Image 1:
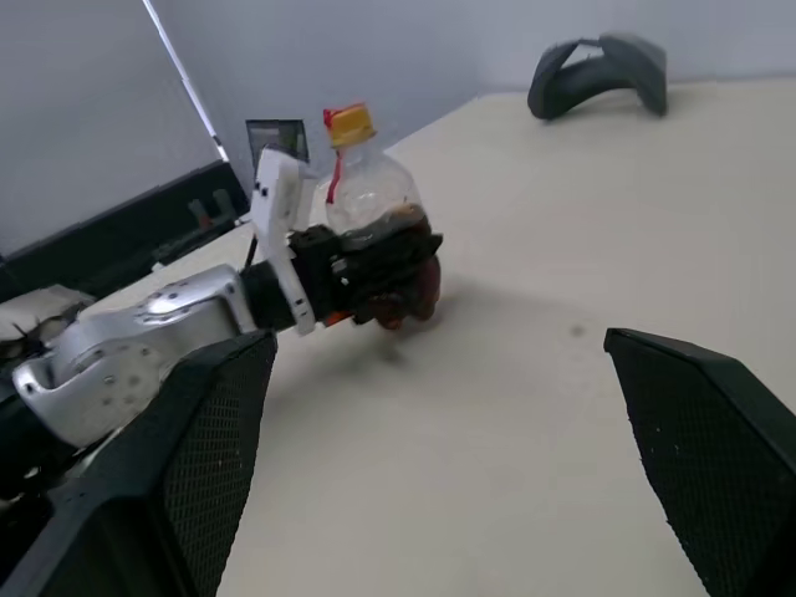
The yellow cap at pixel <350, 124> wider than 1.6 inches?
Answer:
No.
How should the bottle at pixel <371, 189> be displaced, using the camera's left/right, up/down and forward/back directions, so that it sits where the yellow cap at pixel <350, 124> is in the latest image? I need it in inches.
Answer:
Left: 0.5 inches, up: 1.6 inches, back: 0.4 inches.
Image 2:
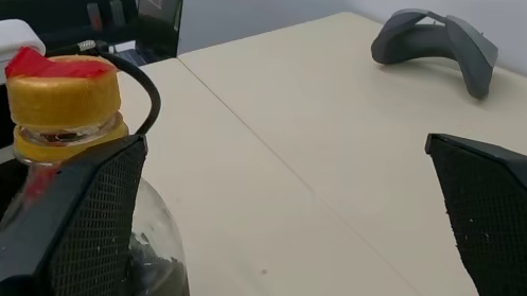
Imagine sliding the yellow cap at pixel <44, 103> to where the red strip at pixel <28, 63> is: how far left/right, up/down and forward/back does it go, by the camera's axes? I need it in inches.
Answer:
Left: 0.3 inches, up: 0.4 inches, forward: 0.3 inches.
